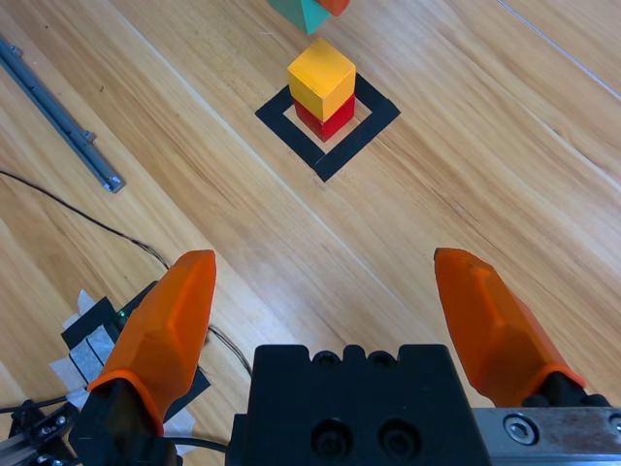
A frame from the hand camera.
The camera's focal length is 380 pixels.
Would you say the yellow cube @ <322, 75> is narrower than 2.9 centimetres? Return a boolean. False
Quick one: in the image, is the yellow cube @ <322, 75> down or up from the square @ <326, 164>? up
